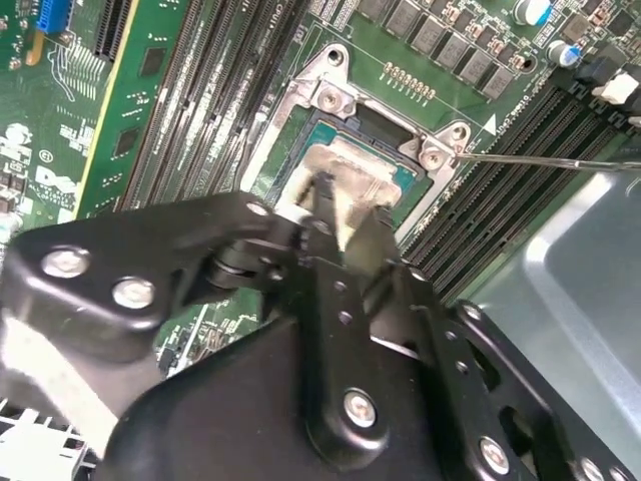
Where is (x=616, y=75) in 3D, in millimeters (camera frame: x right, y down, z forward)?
(98, -54, 129)

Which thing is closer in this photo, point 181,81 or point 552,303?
point 181,81

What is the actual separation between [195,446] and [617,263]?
0.532ft

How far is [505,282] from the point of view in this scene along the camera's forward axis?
18.8cm

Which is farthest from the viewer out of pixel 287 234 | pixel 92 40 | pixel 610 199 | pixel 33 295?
pixel 610 199

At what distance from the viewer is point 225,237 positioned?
95 mm

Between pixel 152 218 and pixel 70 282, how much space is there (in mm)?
27

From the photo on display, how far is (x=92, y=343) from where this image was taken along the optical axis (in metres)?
0.06

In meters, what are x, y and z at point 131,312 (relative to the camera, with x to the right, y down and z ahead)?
(-0.029, 0.012, 0.062)

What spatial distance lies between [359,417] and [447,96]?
0.12 metres

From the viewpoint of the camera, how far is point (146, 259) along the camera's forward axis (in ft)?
0.24

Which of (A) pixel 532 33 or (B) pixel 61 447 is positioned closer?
(A) pixel 532 33

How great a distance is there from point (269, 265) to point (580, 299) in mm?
126

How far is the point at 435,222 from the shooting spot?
6.93 inches

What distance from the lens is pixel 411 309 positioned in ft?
0.34

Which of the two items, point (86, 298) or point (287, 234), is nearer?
point (86, 298)

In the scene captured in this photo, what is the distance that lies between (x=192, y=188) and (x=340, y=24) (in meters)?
0.08

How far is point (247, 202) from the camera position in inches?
4.38

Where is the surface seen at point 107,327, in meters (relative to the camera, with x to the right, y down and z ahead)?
(-0.032, 0.013, 0.060)

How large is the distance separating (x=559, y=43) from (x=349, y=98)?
0.246 ft

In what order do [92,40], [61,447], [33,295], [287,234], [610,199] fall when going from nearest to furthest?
[33,295] < [287,234] < [92,40] < [610,199] < [61,447]

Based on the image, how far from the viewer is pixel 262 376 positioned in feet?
0.22

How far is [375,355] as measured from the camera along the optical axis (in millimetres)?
76
